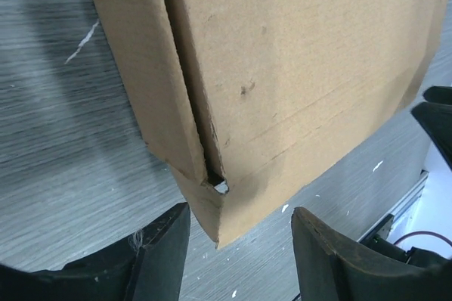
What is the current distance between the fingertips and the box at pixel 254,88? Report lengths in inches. Approximately 2.3 inches.
